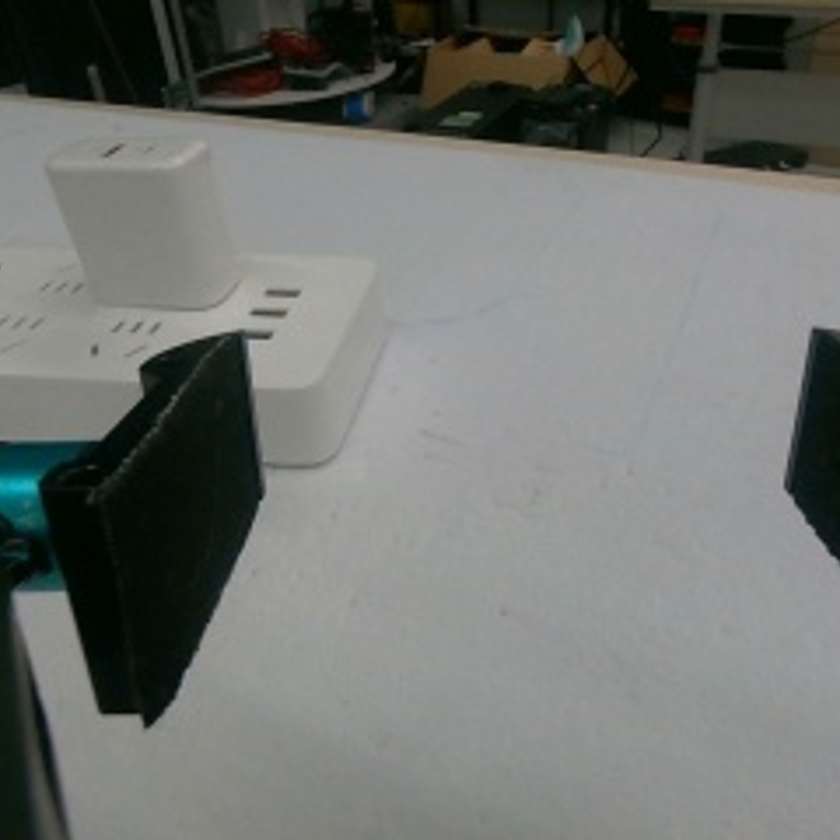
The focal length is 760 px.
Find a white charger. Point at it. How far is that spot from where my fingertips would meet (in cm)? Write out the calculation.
Where the fingertips would meet: pixel (524, 463), depth ≈ 11.2 cm
White charger: pixel (134, 183), depth ≈ 22.7 cm
Ahead = object depth - fingertip depth = 22.7 - 11.2 = 11.5 cm
Right of the fingertips ≈ -10.8 cm
Down from the fingertips ≈ -7.7 cm
Total distance = √(ahead² + right² + down²) = √(11.5² + (-10.8)² + (-7.7)²) = 17.6 cm
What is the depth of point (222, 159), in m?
0.470
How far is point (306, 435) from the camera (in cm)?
22.5
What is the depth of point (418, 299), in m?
0.317
